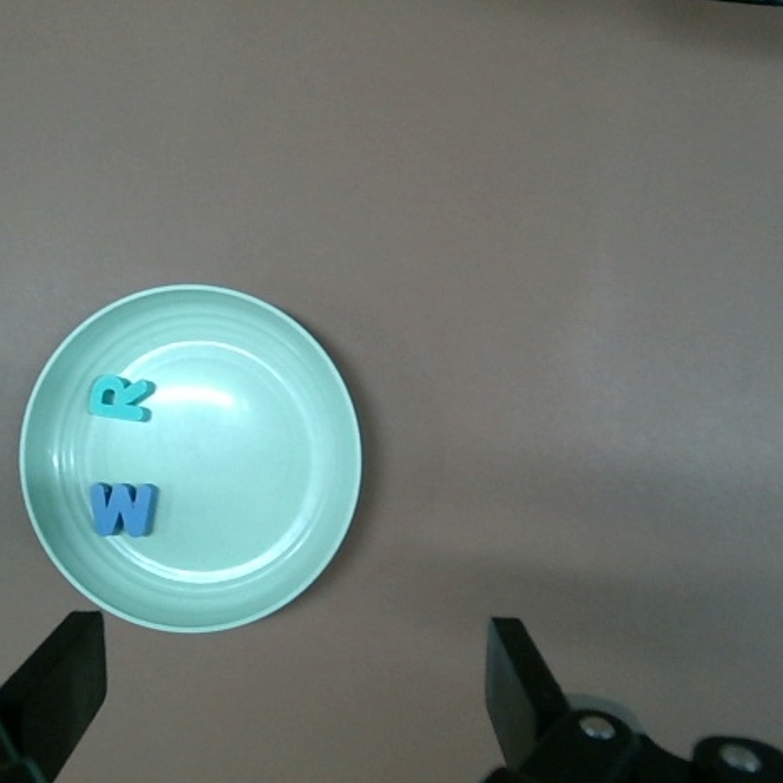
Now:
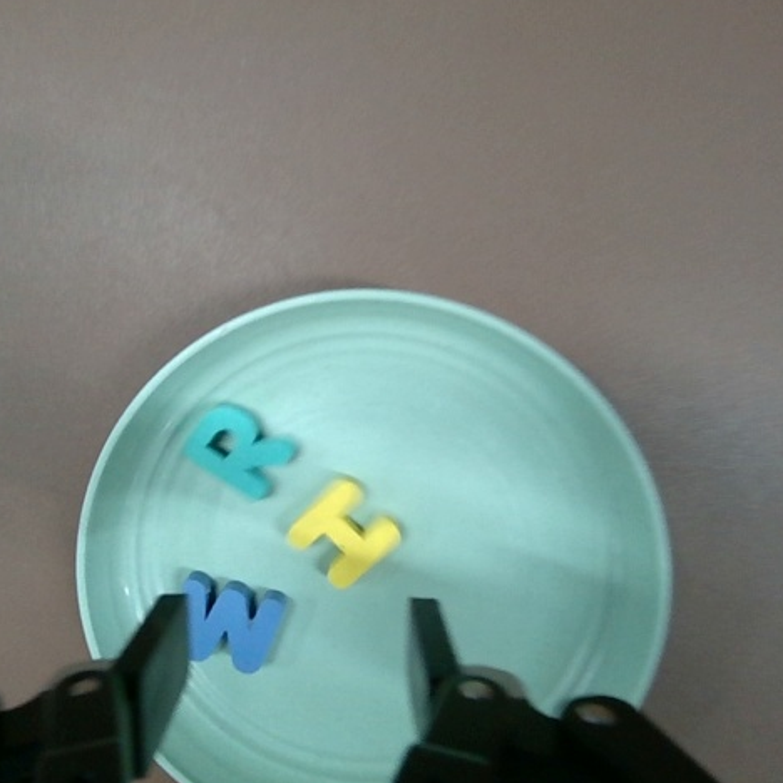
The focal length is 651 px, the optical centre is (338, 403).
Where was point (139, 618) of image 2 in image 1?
[66, 513]
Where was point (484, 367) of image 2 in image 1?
[235, 321]
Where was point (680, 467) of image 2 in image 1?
[371, 360]
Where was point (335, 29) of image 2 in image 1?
[129, 161]
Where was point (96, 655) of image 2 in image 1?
[40, 532]
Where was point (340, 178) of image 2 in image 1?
[145, 238]
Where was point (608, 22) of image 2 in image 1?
[272, 129]
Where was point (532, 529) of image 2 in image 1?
[289, 412]
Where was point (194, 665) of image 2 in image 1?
[106, 540]
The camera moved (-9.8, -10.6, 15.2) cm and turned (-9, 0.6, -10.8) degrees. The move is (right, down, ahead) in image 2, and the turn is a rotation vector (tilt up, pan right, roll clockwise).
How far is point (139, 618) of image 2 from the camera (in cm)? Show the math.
Match in image 1: (66, 513)
Lens distortion: small
Corrected for the turn = (66, 513) rotated by (9, -0.6, 10.8) degrees = (54, 357)
Shift in y = 357 − 618 = -261 px
Pixels from centre = 357 − 403 = -46 px
Depth = (focal length × move down − pixels from centre × move ahead) / shift = (651 × (-10.6) − (-46) × 15.2) / (-261) = (-6900.6 − (-699.2)) / (-261) = -6201.4 / (-261) = 23.8 cm
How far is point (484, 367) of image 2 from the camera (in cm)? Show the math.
Match in image 1: (235, 321)
Lens distortion: small
Corrected for the turn = (235, 321) rotated by (9, -0.6, 10.8) degrees = (252, 195)
Shift in x = 252 − 484 = -232 px
Pixels from centre = 252 − 338 = -86 px
Depth = (focal length × move right − pixels from centre × move ahead) / shift = (651 × (-9.8) − (-86) × 15.2) / (-232) = (-6379.8 − (-1307.2)) / (-232) = -5072.6 / (-232) = 21.9 cm
